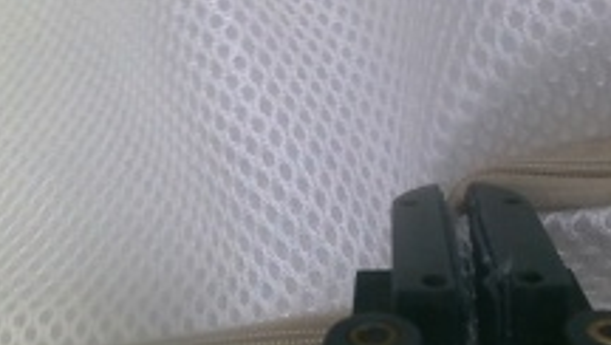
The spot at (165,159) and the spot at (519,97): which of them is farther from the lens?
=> spot at (165,159)
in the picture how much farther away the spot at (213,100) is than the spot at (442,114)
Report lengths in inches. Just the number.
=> 1.2
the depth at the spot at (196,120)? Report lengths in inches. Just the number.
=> 6.6
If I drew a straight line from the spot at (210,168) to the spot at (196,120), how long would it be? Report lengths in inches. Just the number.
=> 0.6
